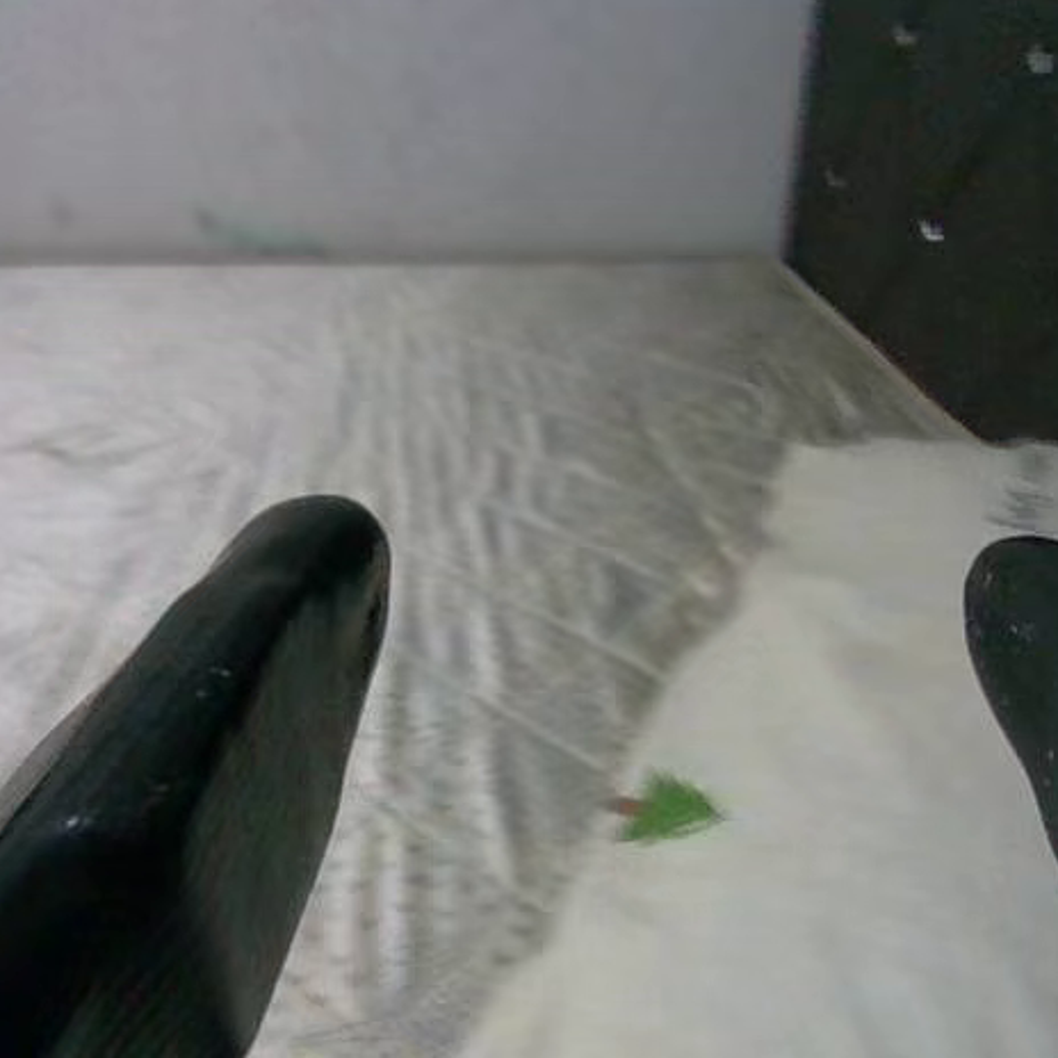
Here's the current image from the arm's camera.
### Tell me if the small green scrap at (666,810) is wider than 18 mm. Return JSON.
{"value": true}

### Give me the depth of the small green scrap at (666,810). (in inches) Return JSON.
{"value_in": 15.3}

